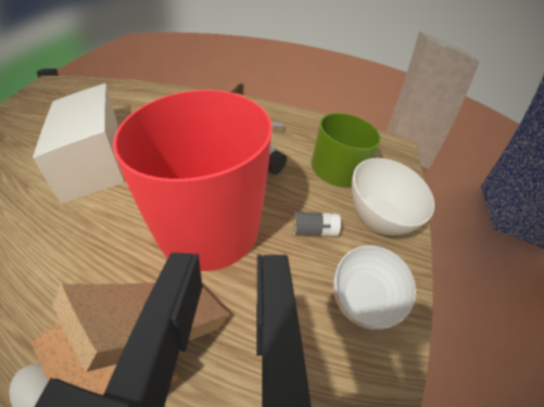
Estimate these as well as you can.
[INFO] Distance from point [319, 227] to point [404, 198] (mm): 141
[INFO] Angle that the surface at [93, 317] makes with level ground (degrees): 53
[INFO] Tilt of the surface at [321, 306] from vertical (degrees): 90
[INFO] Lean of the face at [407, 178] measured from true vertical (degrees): 15
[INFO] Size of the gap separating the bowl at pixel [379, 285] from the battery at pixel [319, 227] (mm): 32
